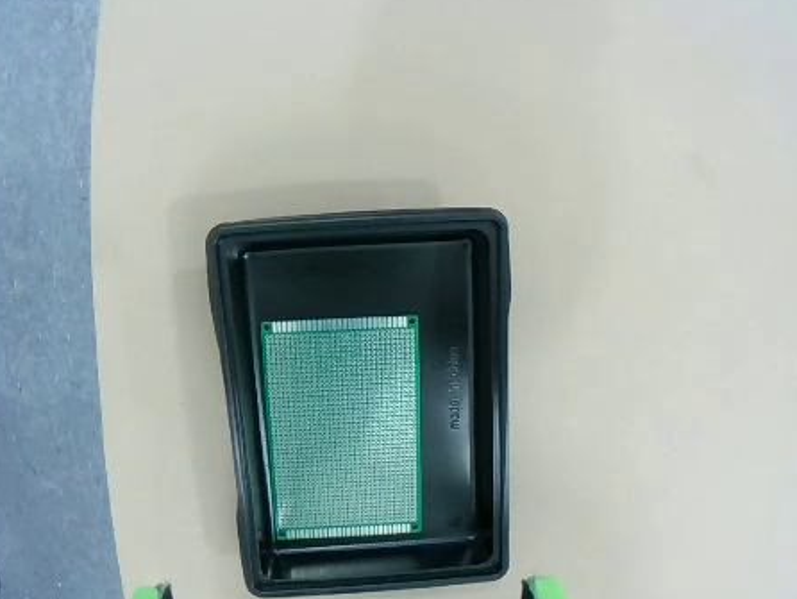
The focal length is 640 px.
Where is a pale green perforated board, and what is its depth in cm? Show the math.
Location: (342, 378)
Endpoints: (339, 320), (348, 535)
Size in pixels = √((348 − 339)² + (535 − 320)²) = 215 px
Real size ≈ 11.6 cm
Distance = focal length × real size ÷ size in pixels = 640 × 11.6 ÷ 215 = 34.5 cm
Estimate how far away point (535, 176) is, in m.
0.309
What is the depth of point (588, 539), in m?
0.357
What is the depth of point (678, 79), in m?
0.298
